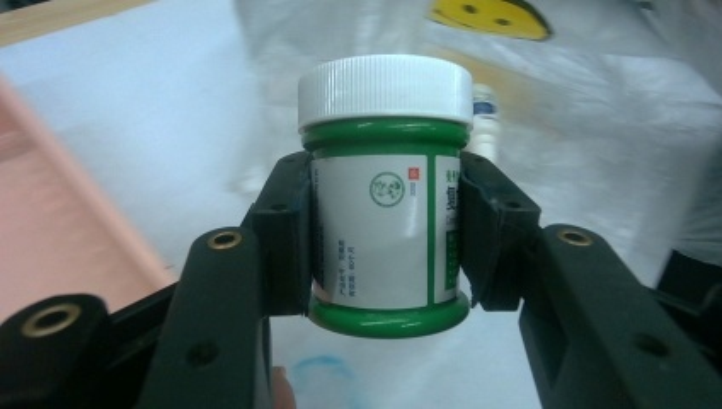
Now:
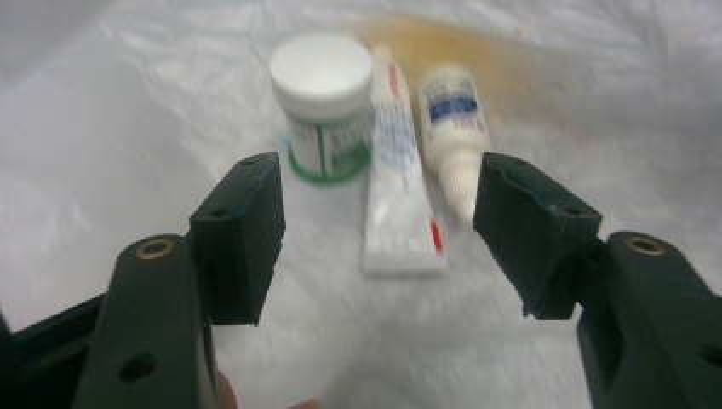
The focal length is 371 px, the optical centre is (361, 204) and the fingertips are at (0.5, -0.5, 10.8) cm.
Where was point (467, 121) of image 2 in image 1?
[489, 119]
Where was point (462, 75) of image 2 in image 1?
[486, 91]
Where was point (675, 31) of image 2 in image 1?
[629, 79]
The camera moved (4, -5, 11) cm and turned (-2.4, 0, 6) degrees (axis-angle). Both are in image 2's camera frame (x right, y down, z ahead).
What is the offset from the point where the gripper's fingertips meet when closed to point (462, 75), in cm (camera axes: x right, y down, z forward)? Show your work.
Same point in image 1: (486, 91)
Lens distortion: small, but the shift is too small to rely on once the turn is undone
Estimated depth: about 17.8 cm
Right of the camera = (x - centre x) * depth / focal length = (462 - 361) * 17.8 / 371 = 4.8 cm
Down from the camera = (y - centre y) * depth / focal length = (75 - 204) * 17.8 / 371 = -6.2 cm
From the fingertips = (right, down, depth) - fingertips = (4.8, -6.2, 17.8) - (0.5, -0.5, 10.8) = (4.3, -5.7, 7.0) cm
Is that point where the fingertips would close? no
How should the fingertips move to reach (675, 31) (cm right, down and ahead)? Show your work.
Same point in image 1: (629, 79)
Lens distortion: small
With the camera's turn undone = (629, 79) rotated by (2.4, 0, -6) degrees = (618, 33)
Disparity in x = 618 - 675 = -57 px
Pixels from centre = 618 - 361 = 257 px
Depth = (focal length * move right - pixels from centre * move ahead) / disparity = (371 * 4 - 257 * 11) / (-57) = (1484 - 2827) / (-57) = -1343 / (-57) = 23.6 cm
Right of the camera: about 20.1 cm
Down from the camera: about -11.2 cm
From the fingertips = (right, down, depth) - fingertips = (20.1, -11.2, 23.6) - (0.5, -0.5, 10.8) = (19.6, -10.7, 12.8) cm
Is that point where the fingertips would close? no
